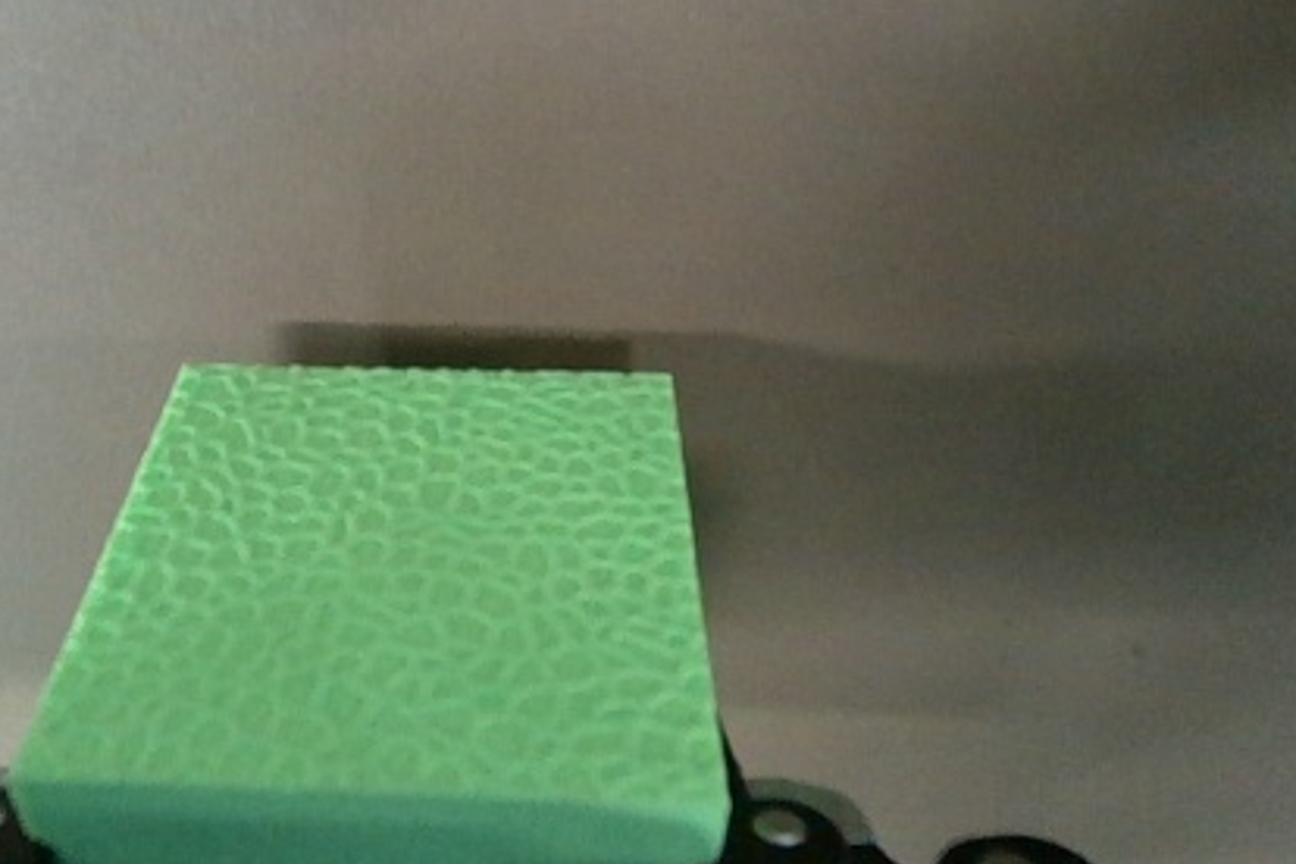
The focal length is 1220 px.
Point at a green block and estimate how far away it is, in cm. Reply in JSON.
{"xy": [367, 759], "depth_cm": 10.1}
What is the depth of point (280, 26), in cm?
14.1
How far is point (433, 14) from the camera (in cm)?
13.9
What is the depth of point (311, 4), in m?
0.140
